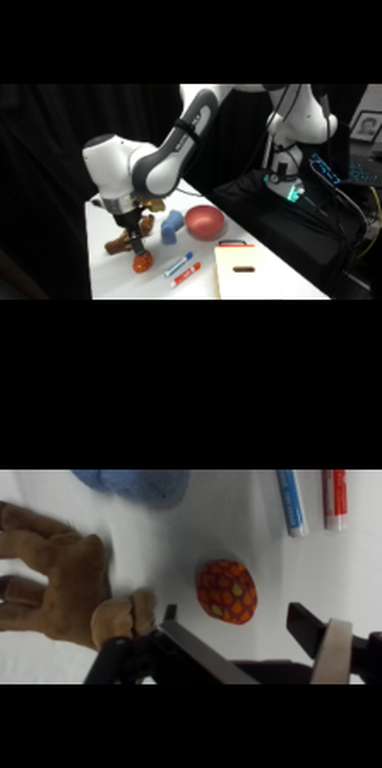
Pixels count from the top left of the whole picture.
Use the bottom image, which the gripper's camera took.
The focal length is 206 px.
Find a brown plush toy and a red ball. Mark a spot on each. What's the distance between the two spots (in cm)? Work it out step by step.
Brown plush toy: at (60, 586), depth: about 18.9 cm
Red ball: at (227, 591), depth: about 19.9 cm
Gap in the image plane: about 15.5 cm
Depth gap = 19.9 - 18.9 = 1.0 cm
Straight-line distance = sqrt(gap in the image plane^2 + depth gap^2) = sqrt(15.5^2 + 1.0^2) = 15.5 cm
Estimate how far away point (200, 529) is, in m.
0.23
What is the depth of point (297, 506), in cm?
21.2
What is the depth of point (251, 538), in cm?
23.3
